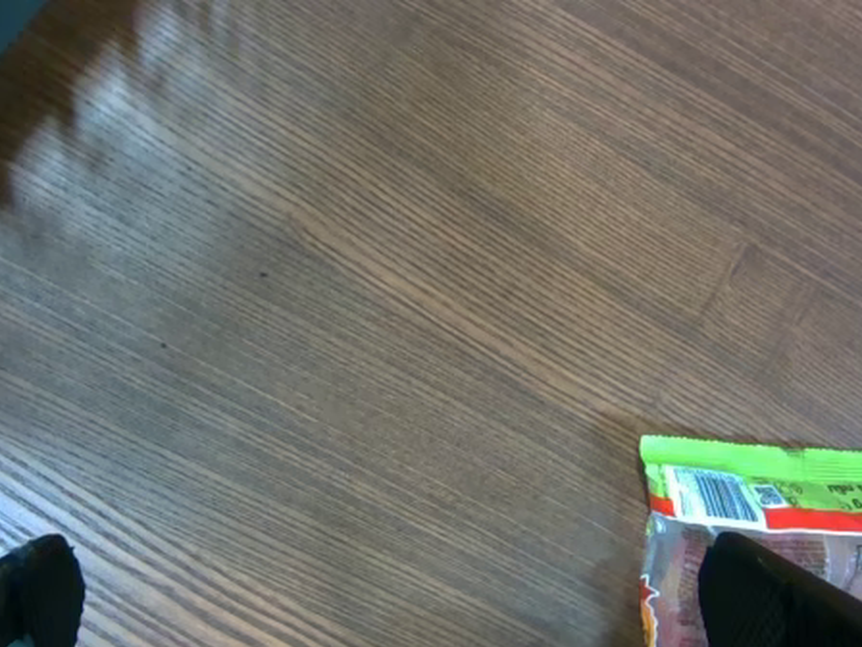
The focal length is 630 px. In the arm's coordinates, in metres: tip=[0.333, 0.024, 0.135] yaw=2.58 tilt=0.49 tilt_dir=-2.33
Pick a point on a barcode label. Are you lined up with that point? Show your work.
Barcode label: at (710, 493)
Spot straight below the gripper: (351, 445)
Gap right in the picture ≈ 0.147 m
Gap up in the picture ≈ -0.020 m
Picture right, in the arm's axes = (cos(yaw), sin(yaw)) = (cos(2.58), sin(2.58)) = (-0.846, 0.533)
Picture up, in the arm's axes = (-sin(yaw), cos(yaw)) = (-0.533, -0.846)
Move = gap right × picture right + gap up × picture up = 0.147 × (-0.846, 0.533) + (-0.020) × (-0.533, -0.846) = (-0.114, 0.095) m
Goal = tip + move = (0.333, 0.024) + (-0.114, 0.095) = (0.219, 0.119) m
Length of the move = √((-0.114)² + 0.095²) = 0.148 m
Lined up (within 0.02 m)? 0.148 ≥ 0.02, so no
